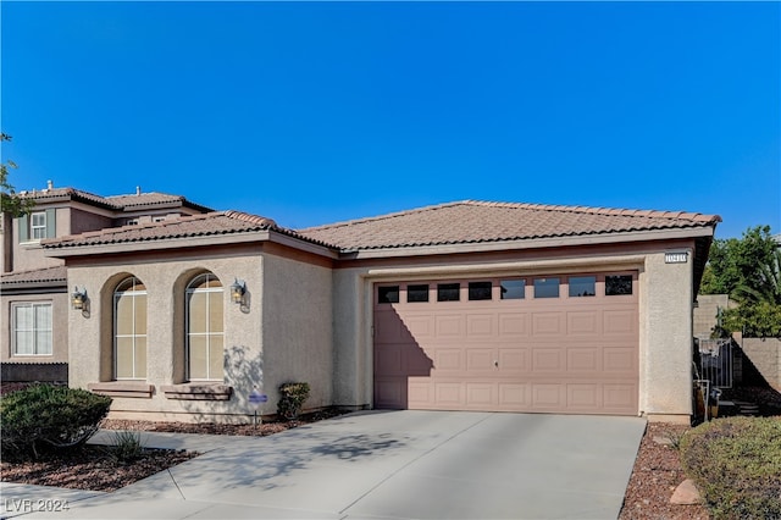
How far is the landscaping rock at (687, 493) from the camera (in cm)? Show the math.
Opposite edges: (669, 500), (701, 500)
Physical size ≈ 32.7 cm
Size in pixels = 701 - 669 = 32 px
Focal length ≈ 580 px
Depth = focal length × physical size / size in pixels = 580 × 32.7 / 32 = 592.7 cm
